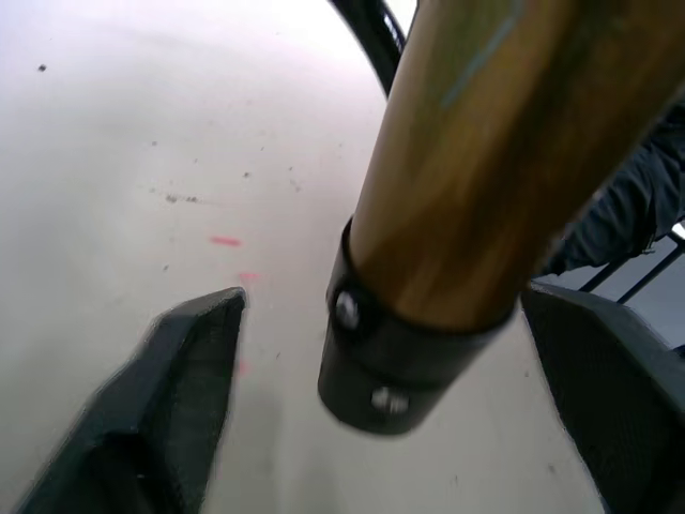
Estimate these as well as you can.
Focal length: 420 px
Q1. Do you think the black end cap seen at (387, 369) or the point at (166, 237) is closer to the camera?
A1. The black end cap seen at (387, 369), by the look of it.

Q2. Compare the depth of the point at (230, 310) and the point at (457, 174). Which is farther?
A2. Farther: the point at (230, 310)

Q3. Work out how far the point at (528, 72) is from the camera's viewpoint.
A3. Around 56 mm.

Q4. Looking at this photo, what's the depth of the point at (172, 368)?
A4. Estimated at 64 mm.

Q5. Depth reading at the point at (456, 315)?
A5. Close to 77 mm.

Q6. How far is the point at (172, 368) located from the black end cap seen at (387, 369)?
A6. ~39 mm

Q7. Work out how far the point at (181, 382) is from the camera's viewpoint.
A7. Estimated at 67 mm.

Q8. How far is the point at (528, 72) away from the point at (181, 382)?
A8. Best guess: 68 mm.

